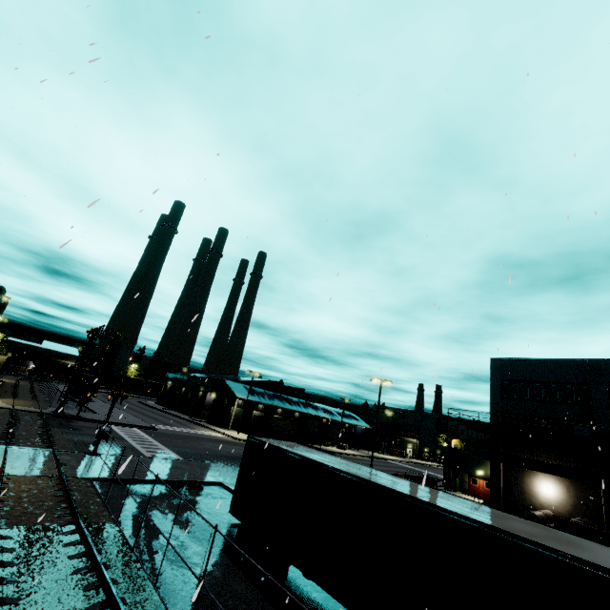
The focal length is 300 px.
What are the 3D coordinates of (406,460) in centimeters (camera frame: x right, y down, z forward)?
(2355, 3615, 7075)

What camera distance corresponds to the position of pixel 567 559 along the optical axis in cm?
512

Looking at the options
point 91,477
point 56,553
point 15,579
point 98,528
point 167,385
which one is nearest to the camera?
point 15,579

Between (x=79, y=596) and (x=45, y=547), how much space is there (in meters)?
2.55

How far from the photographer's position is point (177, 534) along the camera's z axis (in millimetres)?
11938

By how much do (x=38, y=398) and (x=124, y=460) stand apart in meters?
29.1

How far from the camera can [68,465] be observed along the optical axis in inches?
615

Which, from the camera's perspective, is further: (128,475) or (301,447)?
(128,475)

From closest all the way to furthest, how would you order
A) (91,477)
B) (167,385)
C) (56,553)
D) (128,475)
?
1. (56,553)
2. (91,477)
3. (128,475)
4. (167,385)

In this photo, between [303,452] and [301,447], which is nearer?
[303,452]

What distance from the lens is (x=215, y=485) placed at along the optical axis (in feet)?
61.3

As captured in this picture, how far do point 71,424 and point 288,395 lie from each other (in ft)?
142

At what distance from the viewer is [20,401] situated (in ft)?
106

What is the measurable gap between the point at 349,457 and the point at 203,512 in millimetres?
42572

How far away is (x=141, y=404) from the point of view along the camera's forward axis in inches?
2667

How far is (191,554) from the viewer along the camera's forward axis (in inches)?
421

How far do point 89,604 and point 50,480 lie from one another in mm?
8876

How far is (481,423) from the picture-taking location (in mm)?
29484

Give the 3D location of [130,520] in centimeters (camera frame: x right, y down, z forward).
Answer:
(-656, 810, 1144)

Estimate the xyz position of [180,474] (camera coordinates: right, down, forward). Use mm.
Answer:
(-7576, 10305, 18578)

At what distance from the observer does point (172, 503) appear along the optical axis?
1492 centimetres

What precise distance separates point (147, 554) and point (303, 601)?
506 centimetres

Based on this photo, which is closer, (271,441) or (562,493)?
(271,441)
